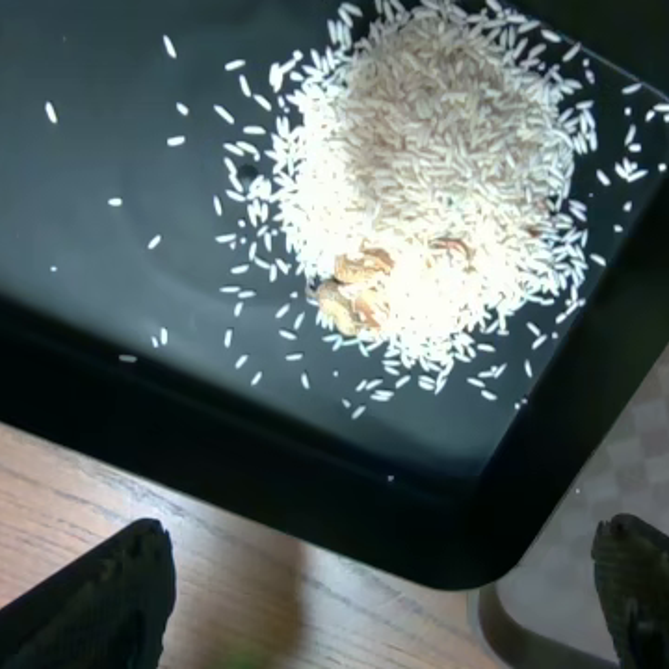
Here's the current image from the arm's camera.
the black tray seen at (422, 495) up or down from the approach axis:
Down.
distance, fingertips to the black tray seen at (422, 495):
5.8in.
